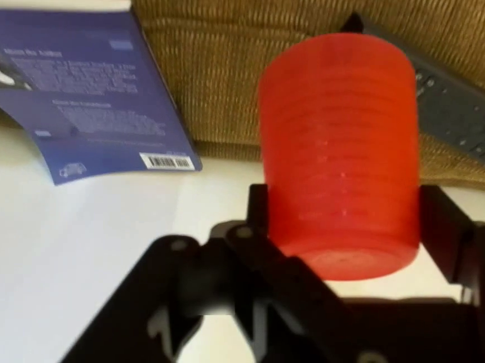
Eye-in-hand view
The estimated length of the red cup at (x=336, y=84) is 10 cm.
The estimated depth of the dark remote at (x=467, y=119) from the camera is 28 cm.
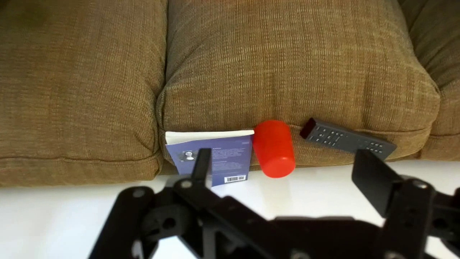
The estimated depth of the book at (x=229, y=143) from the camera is 48 cm.
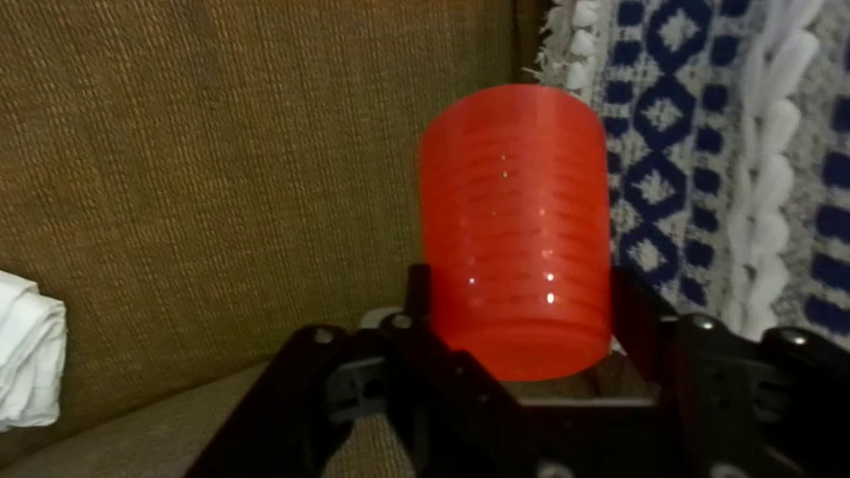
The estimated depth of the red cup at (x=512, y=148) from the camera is 15 cm.
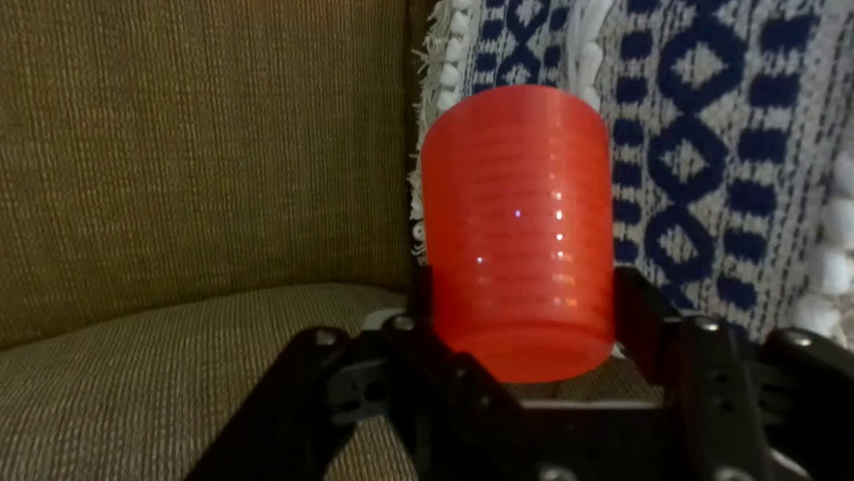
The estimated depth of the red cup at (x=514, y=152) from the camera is 15 cm.
